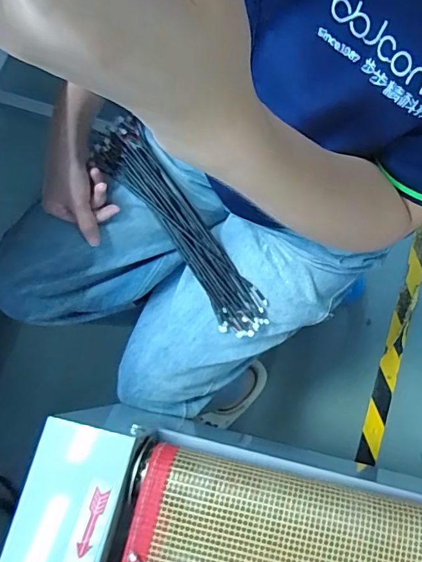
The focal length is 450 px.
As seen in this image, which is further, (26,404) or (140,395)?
(26,404)

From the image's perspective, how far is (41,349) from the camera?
3.569 feet

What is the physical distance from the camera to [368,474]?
932 mm

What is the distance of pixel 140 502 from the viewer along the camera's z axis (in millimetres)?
432

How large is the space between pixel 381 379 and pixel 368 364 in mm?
43

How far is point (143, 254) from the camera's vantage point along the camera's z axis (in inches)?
22.81

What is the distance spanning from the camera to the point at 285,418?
3.224 ft

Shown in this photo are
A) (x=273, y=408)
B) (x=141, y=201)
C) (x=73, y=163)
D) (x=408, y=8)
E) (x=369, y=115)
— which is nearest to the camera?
(x=408, y=8)

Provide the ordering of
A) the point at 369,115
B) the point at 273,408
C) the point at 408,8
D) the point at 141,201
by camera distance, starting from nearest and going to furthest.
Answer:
the point at 408,8 → the point at 369,115 → the point at 141,201 → the point at 273,408

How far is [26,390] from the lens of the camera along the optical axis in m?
1.07

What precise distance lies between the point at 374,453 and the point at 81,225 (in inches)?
29.92

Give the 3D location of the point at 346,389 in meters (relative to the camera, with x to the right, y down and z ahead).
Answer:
(0.305, 0.241, 0.968)

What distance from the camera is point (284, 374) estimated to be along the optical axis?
1.00m

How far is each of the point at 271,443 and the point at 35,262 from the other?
0.65 m

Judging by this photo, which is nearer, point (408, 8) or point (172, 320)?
point (408, 8)

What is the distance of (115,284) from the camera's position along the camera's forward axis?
1.902 feet

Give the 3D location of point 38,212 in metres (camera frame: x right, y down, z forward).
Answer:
(-0.189, -0.079, 0.558)

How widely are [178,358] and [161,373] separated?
3.1cm

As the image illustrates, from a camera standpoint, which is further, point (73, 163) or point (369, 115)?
point (73, 163)

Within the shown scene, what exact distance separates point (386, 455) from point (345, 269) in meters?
0.62

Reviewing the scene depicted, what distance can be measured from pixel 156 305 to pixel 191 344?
84mm

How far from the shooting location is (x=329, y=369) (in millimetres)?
990

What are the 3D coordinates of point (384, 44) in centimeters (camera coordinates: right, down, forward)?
(9.0, -12.2, 21.7)
